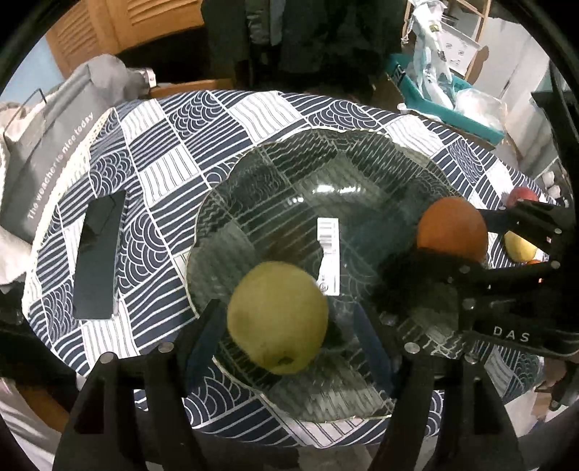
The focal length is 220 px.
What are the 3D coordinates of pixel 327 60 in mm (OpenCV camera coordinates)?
(106, -490, 437)

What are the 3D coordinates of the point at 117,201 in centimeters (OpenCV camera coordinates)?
(-21.2, -5.2, 21.2)

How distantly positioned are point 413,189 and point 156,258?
27.2cm

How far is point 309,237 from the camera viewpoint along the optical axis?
208mm

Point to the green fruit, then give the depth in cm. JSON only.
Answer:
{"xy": [278, 318], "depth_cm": 12.5}

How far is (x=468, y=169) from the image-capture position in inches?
9.37

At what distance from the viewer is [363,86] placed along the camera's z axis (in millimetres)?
554

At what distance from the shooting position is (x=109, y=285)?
0.173m

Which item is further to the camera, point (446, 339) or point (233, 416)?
point (446, 339)

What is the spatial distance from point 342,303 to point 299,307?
6.7cm

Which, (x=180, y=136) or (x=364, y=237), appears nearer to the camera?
(x=364, y=237)

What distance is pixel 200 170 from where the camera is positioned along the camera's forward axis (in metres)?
0.227

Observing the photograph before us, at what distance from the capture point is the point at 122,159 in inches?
9.30

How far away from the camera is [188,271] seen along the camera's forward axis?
15.1cm

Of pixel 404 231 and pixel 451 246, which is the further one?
pixel 404 231

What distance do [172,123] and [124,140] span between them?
0.086 m

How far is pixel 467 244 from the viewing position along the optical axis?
109mm

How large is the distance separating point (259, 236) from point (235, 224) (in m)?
0.025

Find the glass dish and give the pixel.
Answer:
[290,174]
